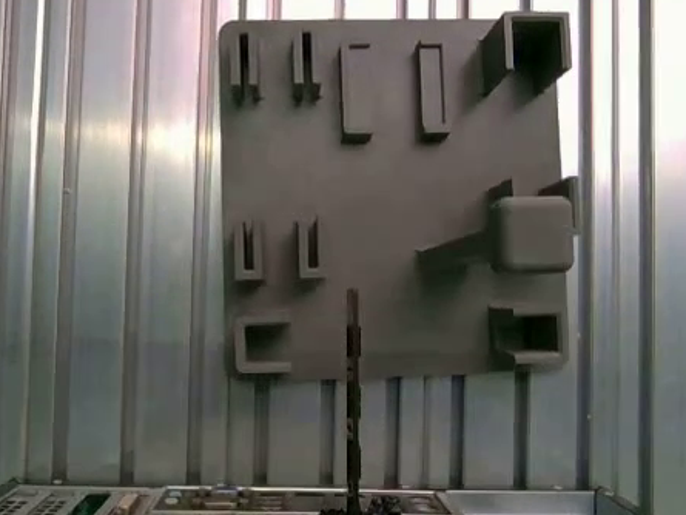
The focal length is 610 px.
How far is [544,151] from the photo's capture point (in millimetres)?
382

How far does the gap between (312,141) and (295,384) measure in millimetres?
146

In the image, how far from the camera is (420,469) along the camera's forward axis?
0.368 meters

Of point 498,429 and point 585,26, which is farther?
point 585,26

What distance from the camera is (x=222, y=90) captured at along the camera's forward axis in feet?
1.205

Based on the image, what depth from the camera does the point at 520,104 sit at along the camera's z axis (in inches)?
15.09

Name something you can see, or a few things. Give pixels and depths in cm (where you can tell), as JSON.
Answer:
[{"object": "plate", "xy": [409, 199], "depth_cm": 37.2}, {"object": "ram", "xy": [350, 369]}]

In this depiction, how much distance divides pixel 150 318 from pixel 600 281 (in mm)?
277

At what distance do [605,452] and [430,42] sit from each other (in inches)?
10.67

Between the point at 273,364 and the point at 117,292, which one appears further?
the point at 117,292

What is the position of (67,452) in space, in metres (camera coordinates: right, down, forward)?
(-0.163, 0.115, 0.348)

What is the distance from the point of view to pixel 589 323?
38.4cm

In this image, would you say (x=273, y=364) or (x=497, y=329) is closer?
(x=273, y=364)

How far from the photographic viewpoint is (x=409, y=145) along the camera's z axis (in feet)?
1.227

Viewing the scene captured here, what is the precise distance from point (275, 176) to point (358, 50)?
0.089 metres

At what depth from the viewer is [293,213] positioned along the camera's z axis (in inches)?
14.35

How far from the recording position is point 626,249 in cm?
39.0

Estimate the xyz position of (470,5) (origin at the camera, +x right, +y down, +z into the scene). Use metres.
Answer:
(0.080, -0.158, 0.392)
